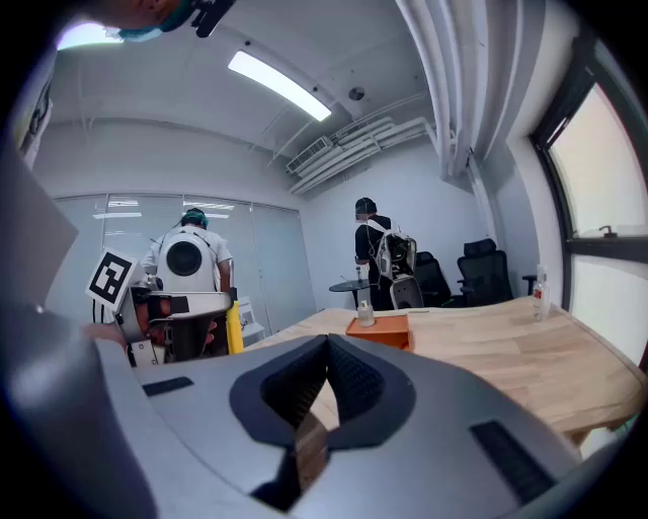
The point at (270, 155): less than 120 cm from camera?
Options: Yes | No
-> No
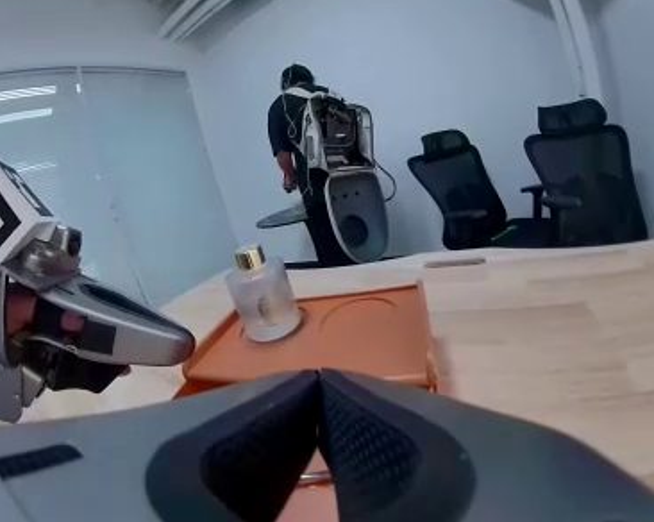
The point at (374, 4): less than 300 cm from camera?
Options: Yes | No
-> Yes
